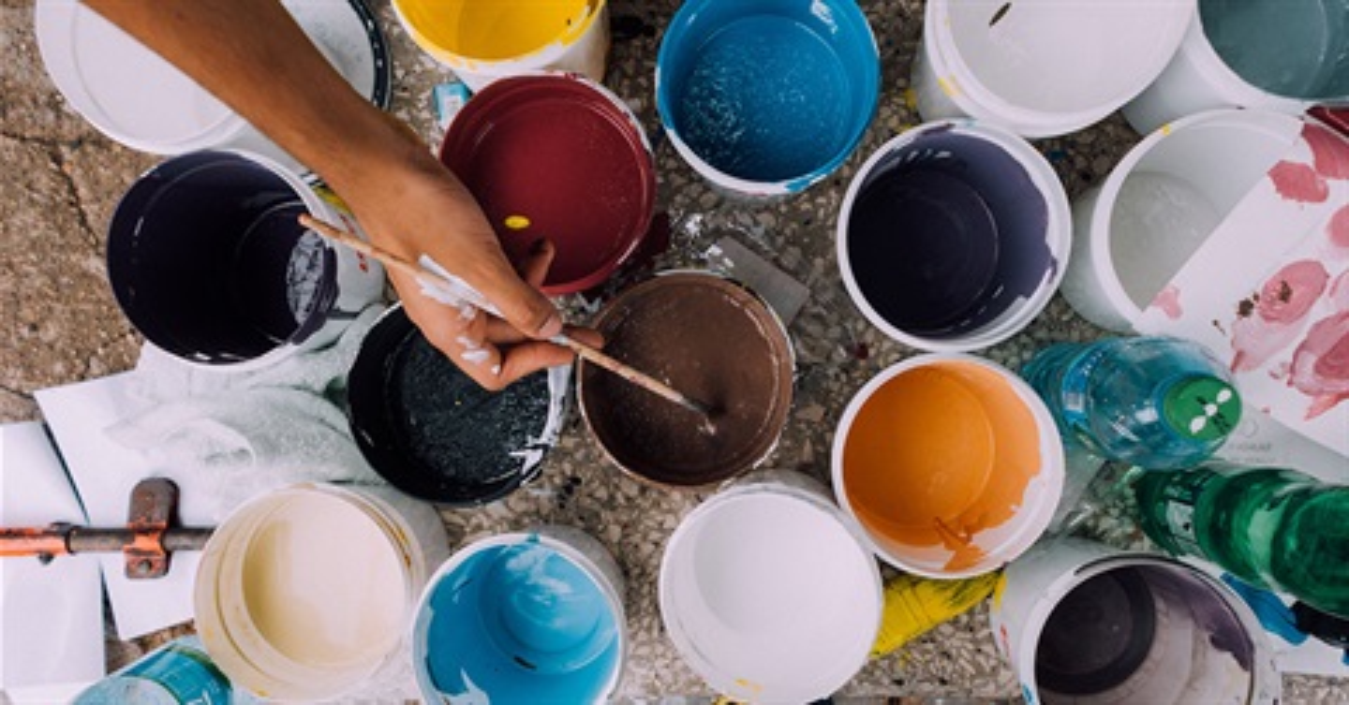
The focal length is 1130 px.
The maximum extent of the white paint bucket near x=1164, y=206 is roughly 0.194 m.
The physical width of the plastic bottle near x=1139, y=400 comes out to 0.080 m.
In this image, the depth of the orange paint bucket near x=948, y=464 is roughly 0.799 m.
The estimated width of the orange paint bucket near x=948, y=464 is 0.163 m.
Edge to edge, the red paint bucket near x=557, y=172 spans 0.152 m.
